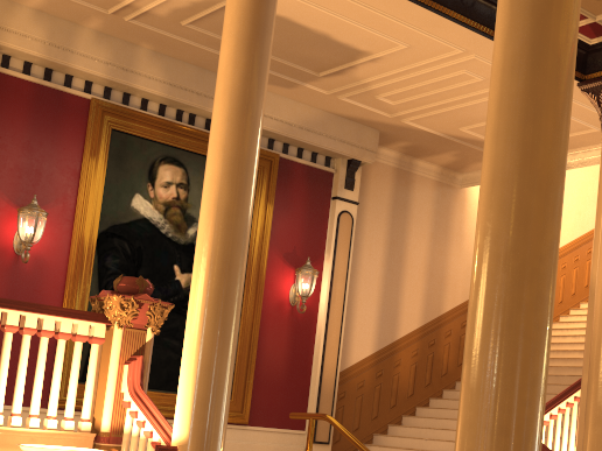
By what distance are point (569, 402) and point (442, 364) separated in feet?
13.8

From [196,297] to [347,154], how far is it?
6.88 meters

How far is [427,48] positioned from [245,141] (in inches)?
170

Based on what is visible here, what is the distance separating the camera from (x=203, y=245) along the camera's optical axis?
6915 millimetres

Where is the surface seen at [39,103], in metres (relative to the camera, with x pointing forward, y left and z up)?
(11.50, 2.79, 1.28)

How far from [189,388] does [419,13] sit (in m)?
4.85

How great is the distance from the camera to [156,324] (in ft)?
26.0

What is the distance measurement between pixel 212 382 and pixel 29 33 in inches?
226

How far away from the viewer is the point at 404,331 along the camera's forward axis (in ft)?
47.8

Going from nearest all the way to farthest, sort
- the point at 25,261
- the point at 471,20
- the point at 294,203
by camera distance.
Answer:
the point at 471,20, the point at 25,261, the point at 294,203

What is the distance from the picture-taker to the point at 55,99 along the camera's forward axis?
38.1ft

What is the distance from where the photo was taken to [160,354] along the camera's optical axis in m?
12.0

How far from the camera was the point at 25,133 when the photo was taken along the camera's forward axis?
1136 centimetres

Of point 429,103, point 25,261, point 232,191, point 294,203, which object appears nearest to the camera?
point 232,191

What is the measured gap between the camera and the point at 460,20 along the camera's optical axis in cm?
903

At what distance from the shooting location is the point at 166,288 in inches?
477

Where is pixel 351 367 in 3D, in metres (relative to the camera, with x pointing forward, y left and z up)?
(13.92, -0.74, -1.97)

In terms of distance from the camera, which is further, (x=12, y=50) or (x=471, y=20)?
(x=12, y=50)

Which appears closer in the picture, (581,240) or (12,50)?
(12,50)

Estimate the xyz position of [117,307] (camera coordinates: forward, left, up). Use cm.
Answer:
(770, 134, -62)

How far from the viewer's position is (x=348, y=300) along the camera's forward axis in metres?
14.0

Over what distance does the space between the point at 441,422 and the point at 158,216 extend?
4828 mm

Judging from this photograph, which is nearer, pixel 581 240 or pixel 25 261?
pixel 25 261
